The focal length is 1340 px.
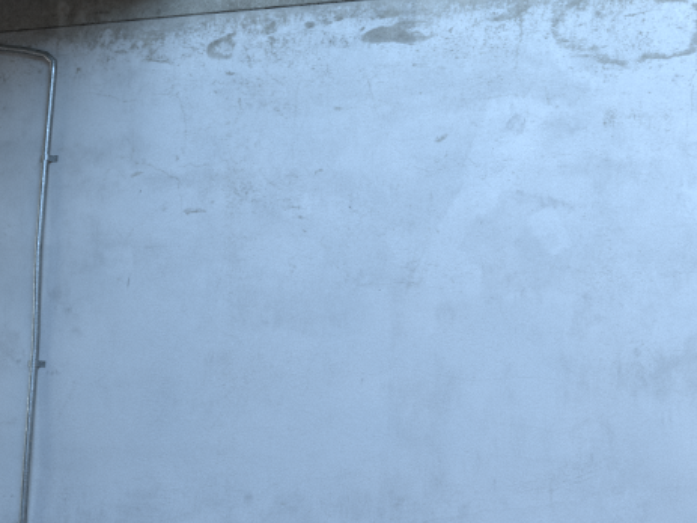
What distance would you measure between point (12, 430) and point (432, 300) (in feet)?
5.08

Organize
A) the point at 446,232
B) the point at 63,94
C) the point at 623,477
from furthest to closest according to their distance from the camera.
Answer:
the point at 63,94
the point at 446,232
the point at 623,477

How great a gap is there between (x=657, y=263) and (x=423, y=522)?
3.32 ft

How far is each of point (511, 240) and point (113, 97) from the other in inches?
58.5

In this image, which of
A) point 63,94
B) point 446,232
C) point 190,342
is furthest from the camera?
point 63,94

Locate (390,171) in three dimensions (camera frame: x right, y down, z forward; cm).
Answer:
(13, -28, 408)

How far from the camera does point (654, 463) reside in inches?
145

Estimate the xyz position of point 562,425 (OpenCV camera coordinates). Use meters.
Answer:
(0.61, 0.46, 3.80)

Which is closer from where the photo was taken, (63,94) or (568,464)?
(568,464)

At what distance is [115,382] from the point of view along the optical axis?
4386 millimetres

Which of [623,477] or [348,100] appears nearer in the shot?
[623,477]

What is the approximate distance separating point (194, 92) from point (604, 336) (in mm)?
1569

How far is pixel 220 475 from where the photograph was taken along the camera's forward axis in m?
4.20

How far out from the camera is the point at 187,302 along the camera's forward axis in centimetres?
431

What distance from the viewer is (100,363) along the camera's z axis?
4.42 m

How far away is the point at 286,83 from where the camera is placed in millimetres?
4255

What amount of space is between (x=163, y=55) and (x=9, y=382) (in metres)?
1.22

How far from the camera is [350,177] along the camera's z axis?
13.6 ft

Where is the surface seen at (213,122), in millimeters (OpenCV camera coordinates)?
(-442, -452, 4345)

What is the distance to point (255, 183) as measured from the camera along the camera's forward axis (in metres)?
4.26

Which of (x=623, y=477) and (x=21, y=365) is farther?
(x=21, y=365)

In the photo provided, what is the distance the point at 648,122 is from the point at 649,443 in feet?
2.96

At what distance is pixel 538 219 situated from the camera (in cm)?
389
